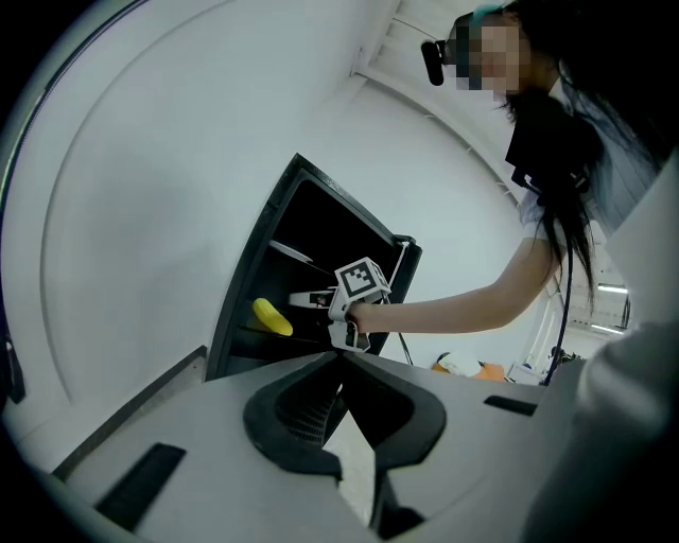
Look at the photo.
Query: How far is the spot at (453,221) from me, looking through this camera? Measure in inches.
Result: 46.6 inches.
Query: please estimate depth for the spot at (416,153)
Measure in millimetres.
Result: 1097 millimetres.
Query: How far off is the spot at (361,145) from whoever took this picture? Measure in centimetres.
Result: 101.1 centimetres.
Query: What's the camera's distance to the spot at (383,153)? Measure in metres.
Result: 1.045 metres.
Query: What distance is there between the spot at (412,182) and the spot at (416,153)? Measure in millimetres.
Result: 317 millimetres.
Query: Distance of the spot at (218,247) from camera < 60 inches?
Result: Yes.
